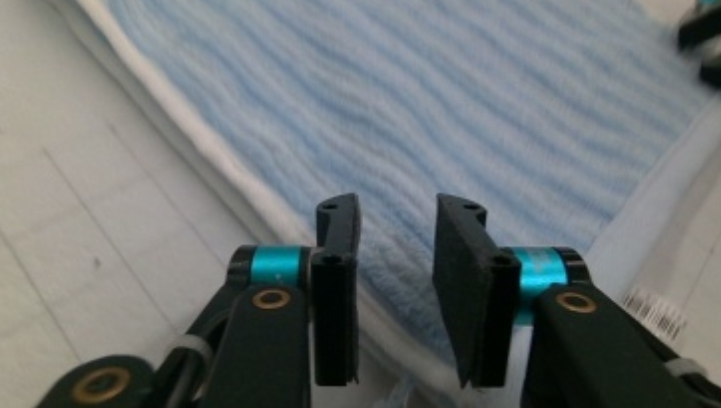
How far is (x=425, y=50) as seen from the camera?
7.75 inches

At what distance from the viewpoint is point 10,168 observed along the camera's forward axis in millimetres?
122

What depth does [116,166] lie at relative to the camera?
130 millimetres

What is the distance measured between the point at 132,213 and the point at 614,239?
15.6 centimetres

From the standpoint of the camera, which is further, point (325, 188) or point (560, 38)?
point (560, 38)

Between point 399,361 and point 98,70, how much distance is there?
14.2 cm

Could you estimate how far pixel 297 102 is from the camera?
0.158 m

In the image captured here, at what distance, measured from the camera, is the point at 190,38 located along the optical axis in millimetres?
169

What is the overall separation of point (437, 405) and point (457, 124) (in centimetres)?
10.7

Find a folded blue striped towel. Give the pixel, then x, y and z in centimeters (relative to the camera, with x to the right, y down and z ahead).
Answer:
(411,102), at (2.0, -4.0, 17.3)

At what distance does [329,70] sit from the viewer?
0.173 metres

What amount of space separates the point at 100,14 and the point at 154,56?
3.0 centimetres

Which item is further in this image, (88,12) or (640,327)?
(88,12)

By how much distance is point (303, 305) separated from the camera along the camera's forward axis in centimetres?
6.7

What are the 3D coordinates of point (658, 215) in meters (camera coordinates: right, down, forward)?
(0.112, 0.005, 0.163)

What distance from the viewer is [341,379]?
0.077 m

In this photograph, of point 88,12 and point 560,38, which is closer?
point 88,12

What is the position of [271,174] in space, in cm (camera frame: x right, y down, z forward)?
(-2.8, -0.9, 13.7)
